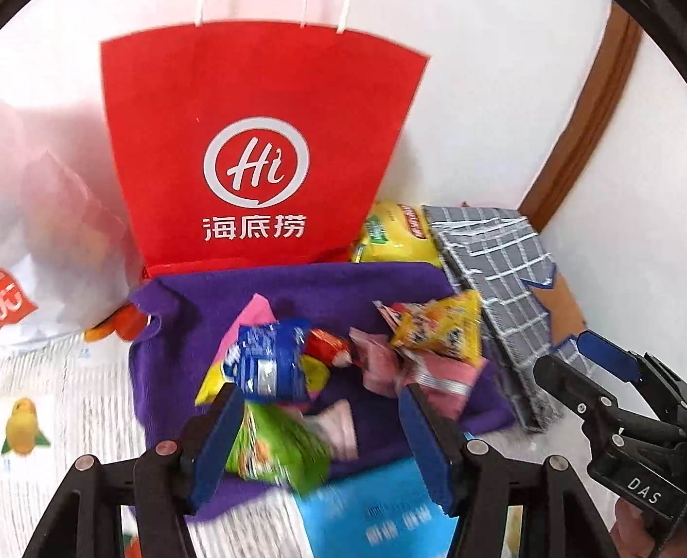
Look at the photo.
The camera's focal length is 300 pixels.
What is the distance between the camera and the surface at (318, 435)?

0.205m.

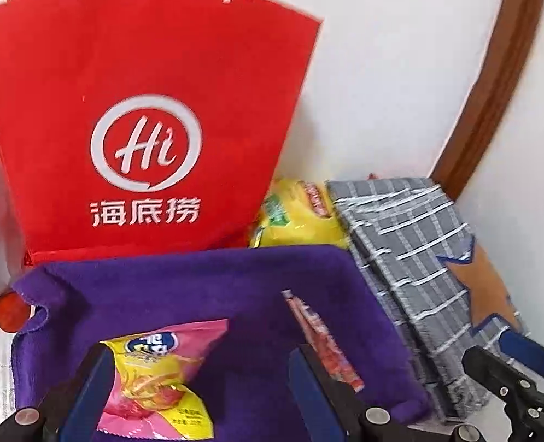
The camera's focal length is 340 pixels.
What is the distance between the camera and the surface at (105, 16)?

0.158m.

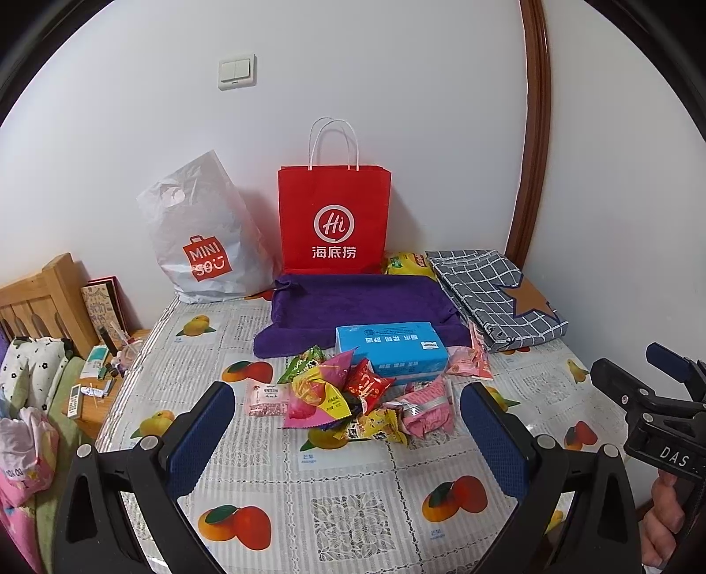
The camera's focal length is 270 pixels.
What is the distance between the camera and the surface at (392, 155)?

0.577m.

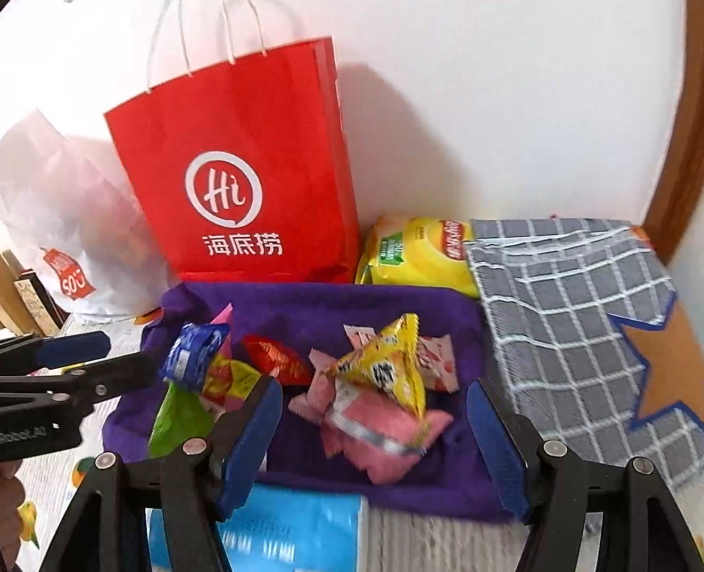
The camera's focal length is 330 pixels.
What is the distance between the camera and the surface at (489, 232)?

0.347m.

